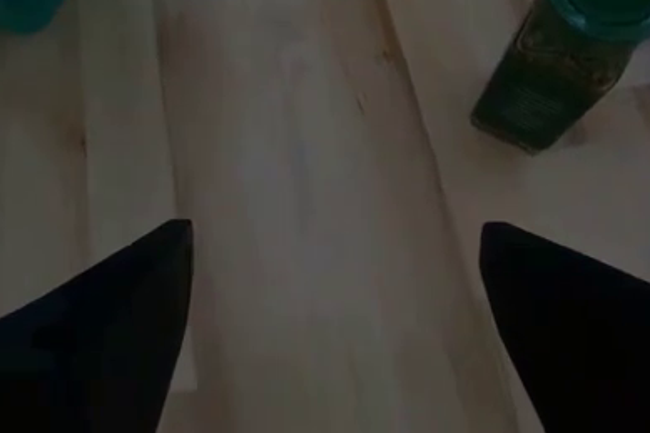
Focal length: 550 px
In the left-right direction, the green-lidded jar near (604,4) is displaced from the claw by 10 centimeters to the right.
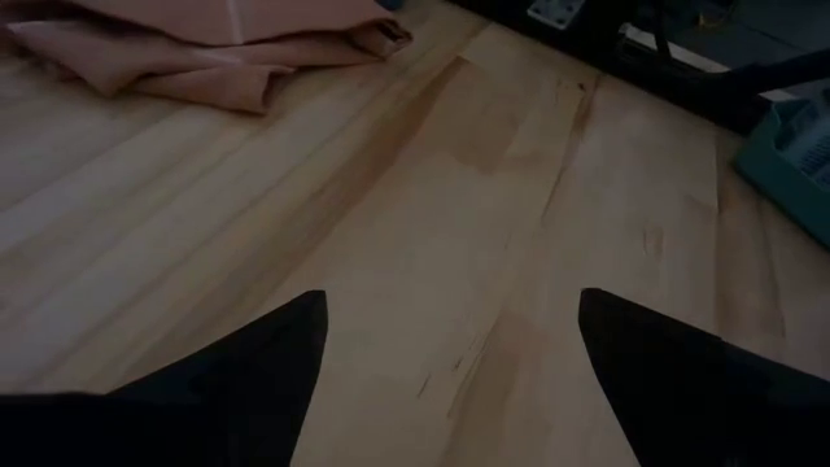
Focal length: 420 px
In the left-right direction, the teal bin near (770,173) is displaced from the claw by 31 centimeters to the right.
